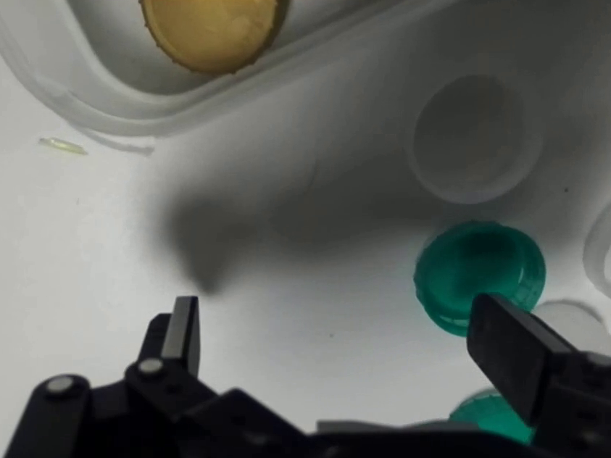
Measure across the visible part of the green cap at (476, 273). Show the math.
True size ≈ 4.3 cm
Endpoints: (416, 297), (539, 249)
Size in pixels = sqrt((539 - 416)^2 + (297 - 249)^2) = 132 px
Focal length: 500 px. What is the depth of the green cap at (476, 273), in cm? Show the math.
Depth = focal length * true size / size in pixels = 500 * 4.3 / 132 = 16.3 cm
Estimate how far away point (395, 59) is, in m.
0.15
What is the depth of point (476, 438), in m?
0.08
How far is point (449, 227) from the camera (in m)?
0.17
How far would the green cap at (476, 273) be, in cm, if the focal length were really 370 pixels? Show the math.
Depth = focal length * true size / size in pixels = 370 * 4.3 / 132 = 12.1 cm
